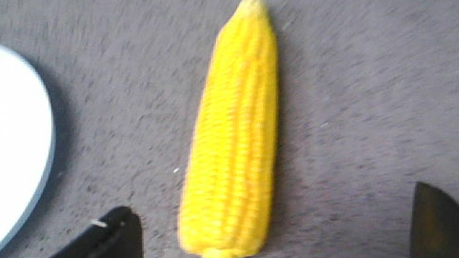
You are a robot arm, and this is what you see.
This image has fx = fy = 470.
The corn is out of line with the gripper, and to fix that it must be moved in the image to the right.
Moving the plate seen at column 11, row 134 over to the corn requires a horizontal shift in the frame to the right.
Looking at the image, the corn is positioned relative to the plate seen at column 11, row 134 in this vertical direction: down.
